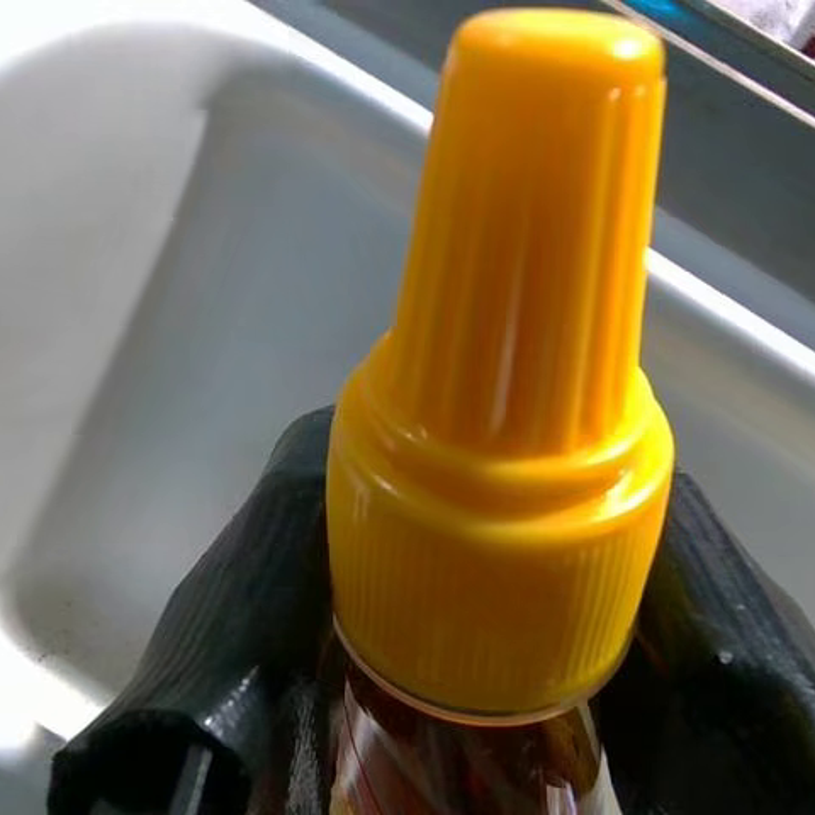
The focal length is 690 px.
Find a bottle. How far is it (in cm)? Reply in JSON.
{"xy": [510, 440], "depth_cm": 5.4}
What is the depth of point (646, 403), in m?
0.06
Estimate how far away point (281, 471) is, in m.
0.07
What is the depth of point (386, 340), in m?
0.06
